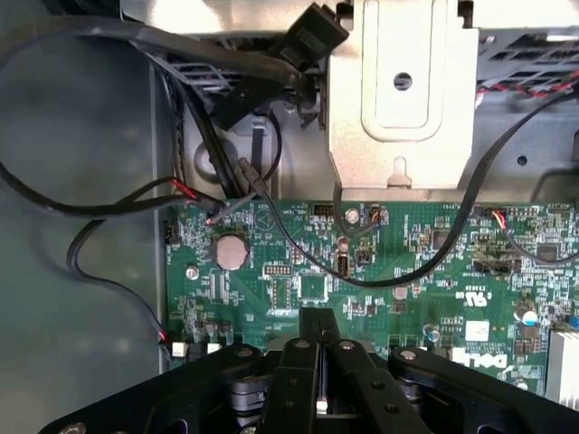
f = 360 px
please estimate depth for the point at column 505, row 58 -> 6 in
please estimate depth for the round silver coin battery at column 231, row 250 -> 8 in
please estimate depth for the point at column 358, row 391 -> 3 in
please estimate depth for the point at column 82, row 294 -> 6 in
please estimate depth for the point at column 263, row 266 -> 8 in
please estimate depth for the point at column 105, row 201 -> 6 in
